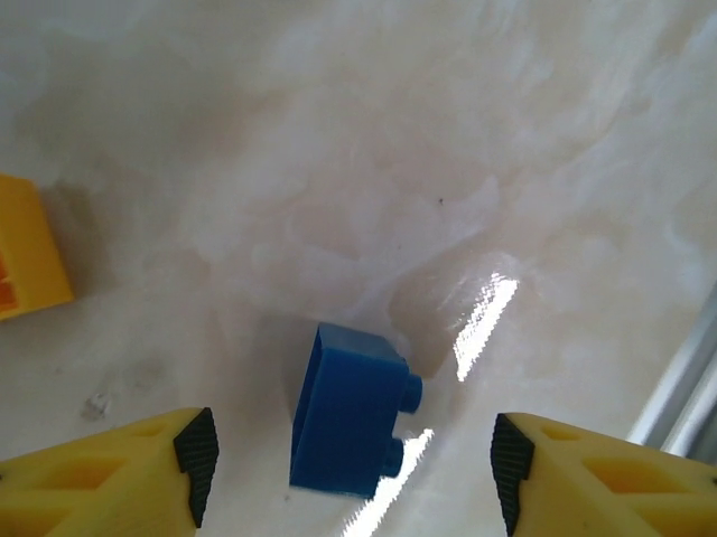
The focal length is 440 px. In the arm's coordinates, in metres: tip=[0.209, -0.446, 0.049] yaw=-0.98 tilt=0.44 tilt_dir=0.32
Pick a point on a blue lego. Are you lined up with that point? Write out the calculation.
Blue lego: pixel (347, 408)
Where the gripper would land: (354, 432)
Offset right in the image: about -0.001 m
Offset up in the image: about 0.006 m
Image right, in the arm's axes = (cos(yaw), sin(yaw)) = (cos(-0.98), sin(-0.98)) = (0.557, -0.830)
Image up, in the arm's axes = (-sin(yaw), cos(yaw)) = (0.830, 0.557)
Move = offset right * image right + offset up * image up = -0.001 * (0.557, -0.830) + 0.006 * (0.830, 0.557) = (0.004, 0.004) m
New position = tip + move = (0.209, -0.446) + (0.004, 0.004) = (0.213, -0.442) m
Distance to move = sqrt(0.004^2 + 0.004^2) = 0.006 m
Lined up (within 0.02 m)? 0.006 < 0.02, so yes
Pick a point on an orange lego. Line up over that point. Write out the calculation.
Orange lego: pixel (28, 253)
Where the gripper would land: (354, 432)
Offset right in the image: about -0.072 m
Offset up in the image: about 0.038 m
Image right, in the arm's axes = (cos(yaw), sin(yaw)) = (cos(-0.98), sin(-0.98)) = (0.557, -0.830)
Image up, in the arm's axes = (-sin(yaw), cos(yaw)) = (0.830, 0.557)
Move = offset right * image right + offset up * image up = -0.072 * (0.557, -0.830) + 0.038 * (0.830, 0.557) = (-0.009, 0.081) m
New position = tip + move = (0.209, -0.446) + (-0.009, 0.081) = (0.200, -0.365) m
Distance to move = sqrt((-0.009)^2 + 0.081^2) = 0.081 m
Lined up to begin with (within 0.02 m)? 0.081 >= 0.02, so no
